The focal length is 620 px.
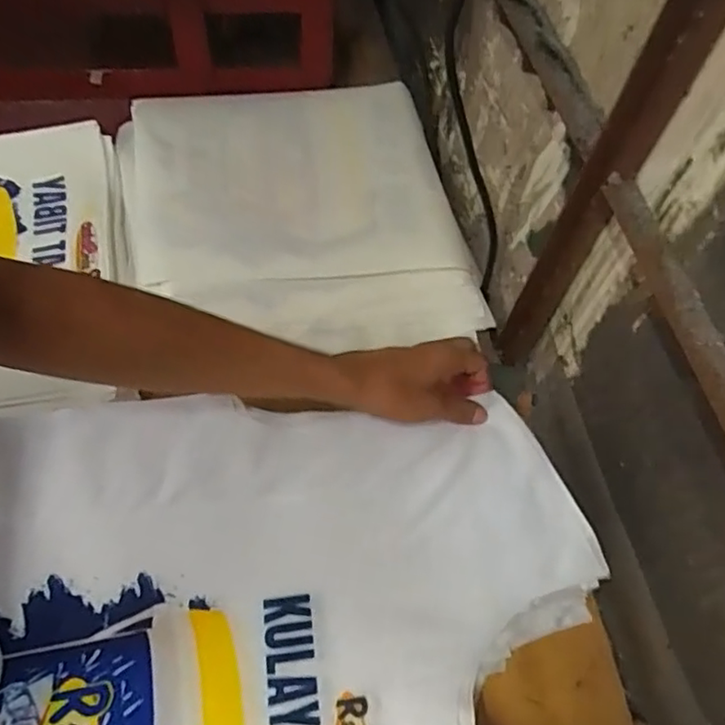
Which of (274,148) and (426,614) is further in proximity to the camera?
(274,148)

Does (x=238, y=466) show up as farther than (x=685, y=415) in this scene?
Yes

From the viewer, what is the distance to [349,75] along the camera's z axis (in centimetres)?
89.3

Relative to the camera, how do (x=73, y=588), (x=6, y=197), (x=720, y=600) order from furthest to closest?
(x=6, y=197) > (x=73, y=588) > (x=720, y=600)

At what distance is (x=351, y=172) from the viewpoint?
2.368 feet

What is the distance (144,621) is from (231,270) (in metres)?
0.35

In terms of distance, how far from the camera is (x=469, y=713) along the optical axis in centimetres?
41.0

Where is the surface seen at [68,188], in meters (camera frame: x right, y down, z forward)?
(-0.335, -0.199, 0.705)

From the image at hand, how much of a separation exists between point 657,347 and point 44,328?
41.1 centimetres

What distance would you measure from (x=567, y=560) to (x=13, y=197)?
0.68 metres

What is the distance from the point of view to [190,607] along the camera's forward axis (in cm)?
44.6

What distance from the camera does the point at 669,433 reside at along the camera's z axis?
0.43 meters

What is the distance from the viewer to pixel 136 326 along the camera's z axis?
16.74 inches

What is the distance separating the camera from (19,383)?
588 mm

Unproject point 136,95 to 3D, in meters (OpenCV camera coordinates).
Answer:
(-0.290, -0.343, 0.793)

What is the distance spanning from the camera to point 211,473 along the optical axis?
0.48 m

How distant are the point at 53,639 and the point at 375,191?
1.750 ft

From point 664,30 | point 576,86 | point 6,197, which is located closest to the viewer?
point 664,30

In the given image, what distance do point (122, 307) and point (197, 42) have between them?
52.8cm

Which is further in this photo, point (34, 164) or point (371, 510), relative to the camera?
point (34, 164)

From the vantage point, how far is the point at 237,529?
47.0cm

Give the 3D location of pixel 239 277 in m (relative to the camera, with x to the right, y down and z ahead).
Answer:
(-0.129, -0.089, 0.648)

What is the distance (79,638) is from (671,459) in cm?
43.0
